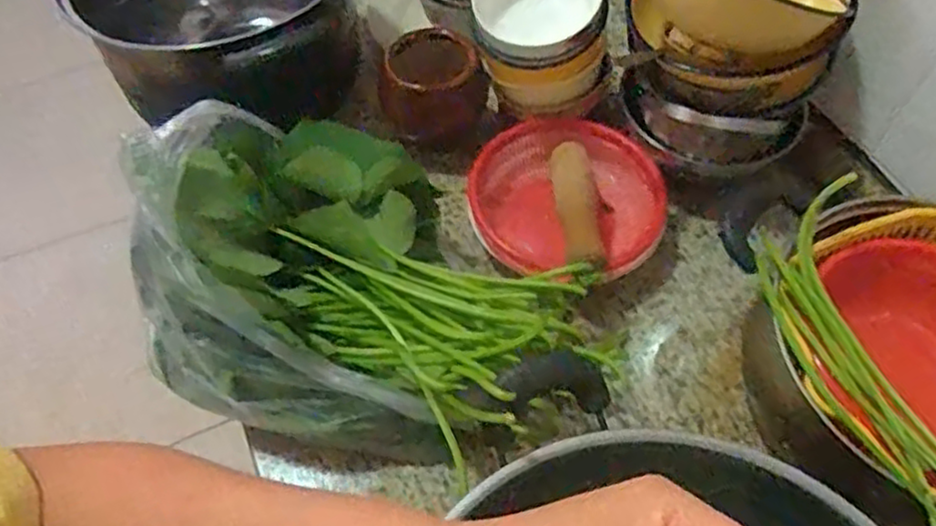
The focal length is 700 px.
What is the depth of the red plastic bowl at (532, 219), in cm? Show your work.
Edge pixels: (465, 199), (667, 199)
Actual size: about 18.7 cm
Apparent size = 667 - 465 = 202 px
Depth = focal length * actual size / apparent size = 700 * 18.7 / 202 = 64.8 cm
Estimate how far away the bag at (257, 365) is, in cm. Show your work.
Edge pixels: (204, 99), (397, 461)
Actual size: about 30.2 cm
Apparent size = sqrt((397 - 204)^2 + (461 - 99)^2) = 410 px
Depth = focal length * actual size / apparent size = 700 * 30.2 / 410 = 51.6 cm
